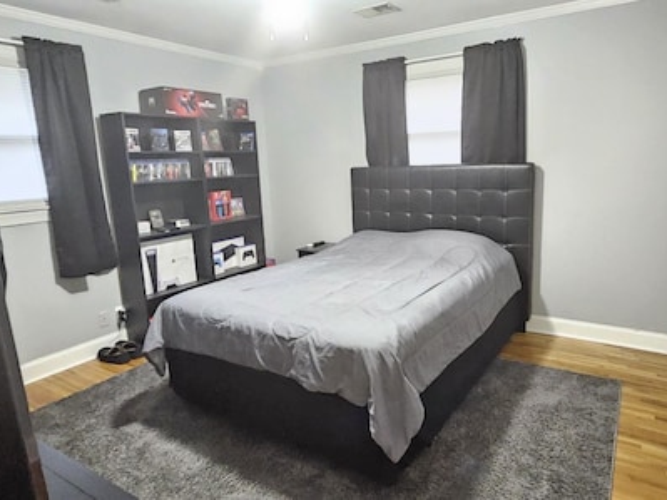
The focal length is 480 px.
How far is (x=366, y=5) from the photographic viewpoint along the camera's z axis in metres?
3.14

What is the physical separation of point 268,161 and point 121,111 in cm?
156

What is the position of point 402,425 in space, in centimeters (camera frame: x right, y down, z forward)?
(29, 74, 199)

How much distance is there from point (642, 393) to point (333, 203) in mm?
3011

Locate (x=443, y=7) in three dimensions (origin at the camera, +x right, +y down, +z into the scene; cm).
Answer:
(76, -164, 318)

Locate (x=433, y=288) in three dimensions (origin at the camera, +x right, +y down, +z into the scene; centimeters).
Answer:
(57, 21, 262)

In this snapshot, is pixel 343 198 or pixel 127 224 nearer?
pixel 127 224

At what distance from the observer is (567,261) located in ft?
11.3

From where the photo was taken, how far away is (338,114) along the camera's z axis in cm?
442

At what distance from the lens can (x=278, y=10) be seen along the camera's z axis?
313 cm

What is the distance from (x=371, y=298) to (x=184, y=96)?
245 centimetres

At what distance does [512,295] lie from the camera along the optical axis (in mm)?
3310

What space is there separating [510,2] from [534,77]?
544 millimetres

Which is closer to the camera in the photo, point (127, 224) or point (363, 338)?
point (363, 338)

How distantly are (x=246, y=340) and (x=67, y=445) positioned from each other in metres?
1.13

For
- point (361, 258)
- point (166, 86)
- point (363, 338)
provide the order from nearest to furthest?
1. point (363, 338)
2. point (361, 258)
3. point (166, 86)

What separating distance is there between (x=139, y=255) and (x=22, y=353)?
952mm

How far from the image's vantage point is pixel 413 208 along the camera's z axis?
3.96 meters

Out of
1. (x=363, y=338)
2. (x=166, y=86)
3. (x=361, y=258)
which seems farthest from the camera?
(x=166, y=86)

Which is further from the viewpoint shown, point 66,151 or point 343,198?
point 343,198

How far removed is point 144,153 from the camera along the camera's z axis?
379 cm

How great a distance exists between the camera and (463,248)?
10.5 feet

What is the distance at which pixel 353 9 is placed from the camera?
10.6 ft
